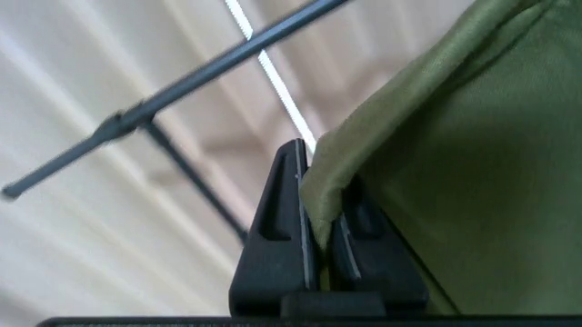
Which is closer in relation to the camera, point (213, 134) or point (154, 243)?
point (213, 134)

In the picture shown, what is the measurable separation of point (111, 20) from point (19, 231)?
701 mm

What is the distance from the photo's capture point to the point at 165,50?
1.877 ft

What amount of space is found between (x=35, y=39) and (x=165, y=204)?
1.437 feet

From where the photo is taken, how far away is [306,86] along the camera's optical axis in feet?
2.001

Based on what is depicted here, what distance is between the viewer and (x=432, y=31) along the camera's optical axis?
57.1 cm

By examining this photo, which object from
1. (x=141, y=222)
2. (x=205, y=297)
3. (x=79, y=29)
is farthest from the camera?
(x=205, y=297)

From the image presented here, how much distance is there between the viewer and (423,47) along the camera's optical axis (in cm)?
59.0

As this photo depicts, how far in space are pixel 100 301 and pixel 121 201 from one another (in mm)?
513

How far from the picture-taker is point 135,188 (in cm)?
76.4

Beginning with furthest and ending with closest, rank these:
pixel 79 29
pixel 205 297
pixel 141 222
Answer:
pixel 205 297, pixel 141 222, pixel 79 29

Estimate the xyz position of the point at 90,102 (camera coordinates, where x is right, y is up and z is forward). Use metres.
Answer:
(-0.406, 0.127, 0.615)

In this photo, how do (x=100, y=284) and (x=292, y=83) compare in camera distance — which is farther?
(x=100, y=284)

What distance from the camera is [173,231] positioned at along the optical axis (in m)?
0.864

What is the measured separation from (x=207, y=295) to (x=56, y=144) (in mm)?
672

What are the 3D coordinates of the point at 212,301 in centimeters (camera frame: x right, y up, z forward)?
(-26.6, -49.4, 106.5)

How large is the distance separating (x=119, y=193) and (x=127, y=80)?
0.325 metres

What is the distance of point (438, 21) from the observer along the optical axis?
0.559m

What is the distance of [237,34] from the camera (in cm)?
55.1

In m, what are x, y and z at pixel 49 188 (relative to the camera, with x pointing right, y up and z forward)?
(-0.604, -0.064, 0.757)

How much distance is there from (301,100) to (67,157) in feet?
1.361

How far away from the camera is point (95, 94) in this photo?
607mm

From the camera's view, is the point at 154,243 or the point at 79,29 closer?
the point at 79,29
